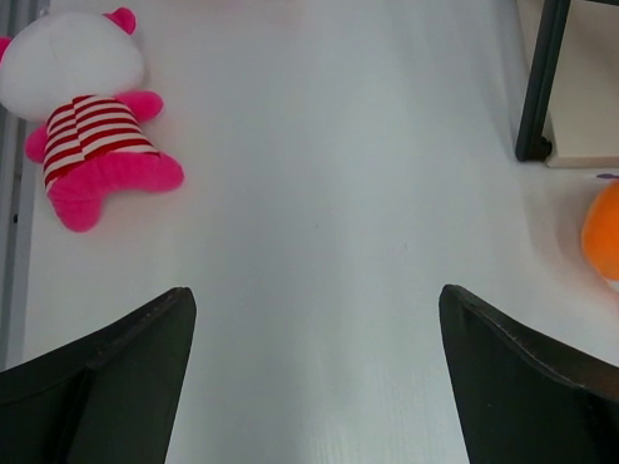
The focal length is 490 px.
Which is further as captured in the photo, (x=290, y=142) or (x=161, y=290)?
(x=290, y=142)

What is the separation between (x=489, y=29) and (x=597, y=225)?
25.2 cm

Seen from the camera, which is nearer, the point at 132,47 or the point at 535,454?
the point at 535,454

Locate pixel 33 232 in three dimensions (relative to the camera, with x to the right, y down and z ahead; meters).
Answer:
(-0.259, 0.001, 0.456)

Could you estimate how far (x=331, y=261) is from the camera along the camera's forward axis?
1.492 ft

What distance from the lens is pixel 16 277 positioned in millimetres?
460

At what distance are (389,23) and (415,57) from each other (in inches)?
1.97

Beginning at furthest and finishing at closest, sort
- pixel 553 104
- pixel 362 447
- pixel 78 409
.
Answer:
pixel 553 104 → pixel 362 447 → pixel 78 409

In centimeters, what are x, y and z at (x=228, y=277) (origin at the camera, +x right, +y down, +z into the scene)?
(-7.4, 4.2, 44.8)

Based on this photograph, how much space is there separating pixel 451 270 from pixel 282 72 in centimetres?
26.4

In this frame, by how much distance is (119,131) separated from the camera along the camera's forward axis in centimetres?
41.6

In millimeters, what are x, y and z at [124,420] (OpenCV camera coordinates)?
(-37, 38, 97)

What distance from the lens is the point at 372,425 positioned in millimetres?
414

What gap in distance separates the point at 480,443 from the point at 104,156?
37.3 centimetres

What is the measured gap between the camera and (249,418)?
1.356ft

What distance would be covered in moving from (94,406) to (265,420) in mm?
354

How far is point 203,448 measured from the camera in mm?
406

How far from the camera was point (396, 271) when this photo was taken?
1.487ft

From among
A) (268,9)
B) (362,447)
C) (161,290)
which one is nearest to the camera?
(362,447)

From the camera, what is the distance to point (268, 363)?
42.7 centimetres

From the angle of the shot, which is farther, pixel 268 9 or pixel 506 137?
pixel 268 9

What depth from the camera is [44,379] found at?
8.0cm

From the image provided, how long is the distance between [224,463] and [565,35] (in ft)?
1.739
